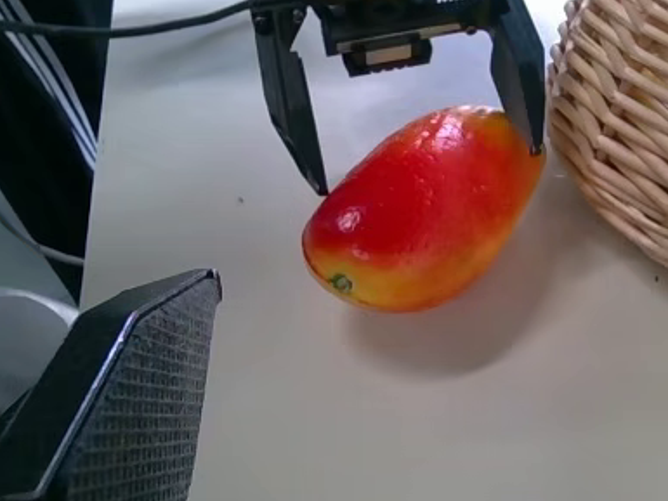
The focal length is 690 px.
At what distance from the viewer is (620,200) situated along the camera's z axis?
240 mm

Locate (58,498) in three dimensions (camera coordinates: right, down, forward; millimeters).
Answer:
(-23, 21, 58)

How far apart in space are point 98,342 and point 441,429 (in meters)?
0.167

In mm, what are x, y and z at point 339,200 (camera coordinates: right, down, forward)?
(2, -17, 233)

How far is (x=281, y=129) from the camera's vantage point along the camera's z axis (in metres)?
0.243

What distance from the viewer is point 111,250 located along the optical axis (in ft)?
0.953

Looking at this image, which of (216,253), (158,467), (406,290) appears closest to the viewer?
(158,467)

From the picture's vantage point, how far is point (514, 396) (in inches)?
8.91

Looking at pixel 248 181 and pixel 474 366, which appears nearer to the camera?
pixel 474 366

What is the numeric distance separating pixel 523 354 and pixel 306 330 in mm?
78

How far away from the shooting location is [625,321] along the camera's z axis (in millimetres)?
241

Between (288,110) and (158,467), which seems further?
(288,110)

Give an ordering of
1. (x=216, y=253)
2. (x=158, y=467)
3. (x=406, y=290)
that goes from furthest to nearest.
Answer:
1. (x=216, y=253)
2. (x=406, y=290)
3. (x=158, y=467)

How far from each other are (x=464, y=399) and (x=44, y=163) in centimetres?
81.7

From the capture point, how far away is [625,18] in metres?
0.213

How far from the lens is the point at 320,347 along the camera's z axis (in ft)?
0.808

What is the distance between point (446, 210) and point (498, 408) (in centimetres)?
6.8

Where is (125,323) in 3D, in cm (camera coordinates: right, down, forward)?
(-2.2, 0.8, 7.6)

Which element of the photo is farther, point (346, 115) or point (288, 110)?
point (346, 115)

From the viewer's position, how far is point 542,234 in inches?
10.64

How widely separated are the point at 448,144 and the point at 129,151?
0.164 meters

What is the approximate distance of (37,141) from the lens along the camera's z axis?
0.884 m

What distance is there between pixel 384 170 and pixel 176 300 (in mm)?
155
